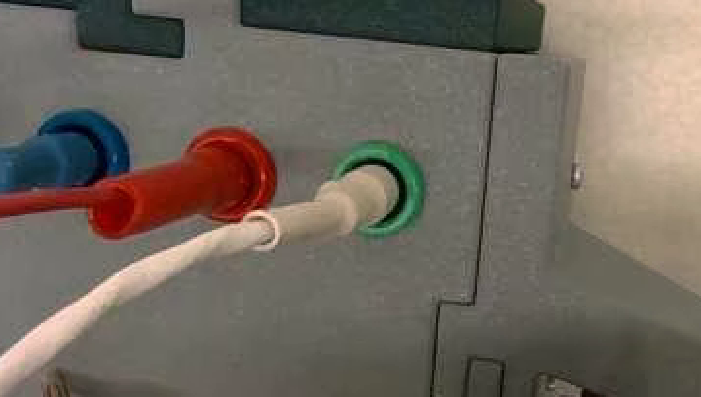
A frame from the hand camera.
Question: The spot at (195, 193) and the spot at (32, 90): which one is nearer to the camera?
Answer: The spot at (195, 193).

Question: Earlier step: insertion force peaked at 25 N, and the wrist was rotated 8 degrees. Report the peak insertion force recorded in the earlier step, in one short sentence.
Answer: The peak insertion force was 25 N.

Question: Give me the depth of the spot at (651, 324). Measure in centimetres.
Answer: ~11.7 cm.

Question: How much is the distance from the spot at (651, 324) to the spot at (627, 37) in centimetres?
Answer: ~9.7 cm.

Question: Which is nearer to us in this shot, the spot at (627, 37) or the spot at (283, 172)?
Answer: The spot at (283, 172).

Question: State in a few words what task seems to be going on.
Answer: Plugging cables into panel sockets

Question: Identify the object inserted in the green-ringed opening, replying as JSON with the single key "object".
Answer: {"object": "white cable plug"}

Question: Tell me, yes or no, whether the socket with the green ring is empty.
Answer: No, it's occupied.

